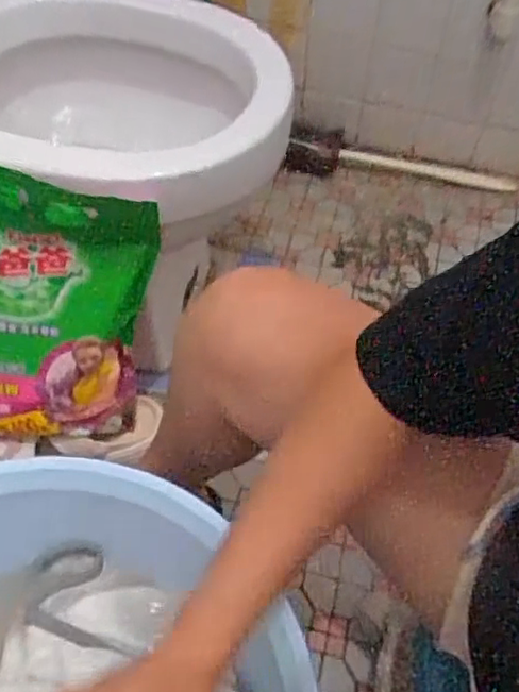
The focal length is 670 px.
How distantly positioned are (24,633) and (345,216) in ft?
2.722

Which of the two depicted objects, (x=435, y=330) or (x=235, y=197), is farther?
(x=235, y=197)

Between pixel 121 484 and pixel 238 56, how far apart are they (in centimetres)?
54.3

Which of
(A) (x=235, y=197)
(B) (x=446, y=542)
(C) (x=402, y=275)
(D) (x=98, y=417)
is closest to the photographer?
(B) (x=446, y=542)

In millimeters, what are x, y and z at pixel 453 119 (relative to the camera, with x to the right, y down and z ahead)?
(361, -422, 1221)

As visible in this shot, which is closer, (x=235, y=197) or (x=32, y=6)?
(x=235, y=197)

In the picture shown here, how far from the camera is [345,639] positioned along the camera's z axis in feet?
2.473

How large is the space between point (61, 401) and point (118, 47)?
434 millimetres

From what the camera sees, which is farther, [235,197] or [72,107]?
[72,107]

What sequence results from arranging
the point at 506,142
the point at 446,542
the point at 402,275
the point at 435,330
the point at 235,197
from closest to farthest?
the point at 435,330, the point at 446,542, the point at 235,197, the point at 402,275, the point at 506,142

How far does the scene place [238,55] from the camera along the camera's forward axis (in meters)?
0.804

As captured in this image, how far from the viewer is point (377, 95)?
3.777 feet

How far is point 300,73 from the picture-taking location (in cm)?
107.7

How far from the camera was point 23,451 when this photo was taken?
816 mm

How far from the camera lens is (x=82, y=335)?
2.382 feet

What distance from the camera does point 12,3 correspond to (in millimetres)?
787

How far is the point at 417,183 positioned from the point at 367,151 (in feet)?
0.375

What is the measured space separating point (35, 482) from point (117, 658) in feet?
0.488

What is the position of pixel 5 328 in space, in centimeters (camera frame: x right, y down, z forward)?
(-27.2, -1.8, 72.7)

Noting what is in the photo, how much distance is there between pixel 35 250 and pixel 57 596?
34.2 cm

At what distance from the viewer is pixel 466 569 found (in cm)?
48.1

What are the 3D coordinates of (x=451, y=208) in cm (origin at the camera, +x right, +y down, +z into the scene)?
(33.9, -24.2, 116.1)

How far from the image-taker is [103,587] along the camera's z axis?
56.7cm
